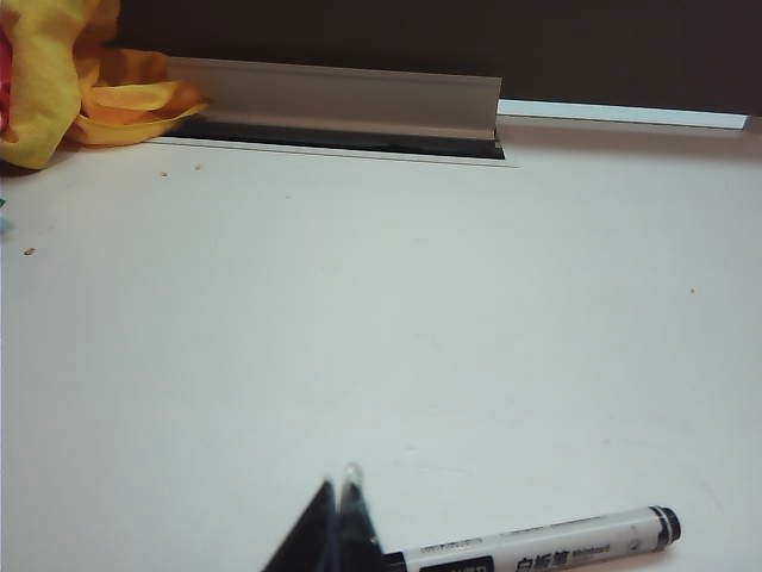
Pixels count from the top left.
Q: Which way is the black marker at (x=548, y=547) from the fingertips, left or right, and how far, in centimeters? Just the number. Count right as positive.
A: +7.0
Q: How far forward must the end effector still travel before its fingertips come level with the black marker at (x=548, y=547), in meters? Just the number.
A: 0.072
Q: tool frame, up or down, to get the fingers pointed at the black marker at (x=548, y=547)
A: down
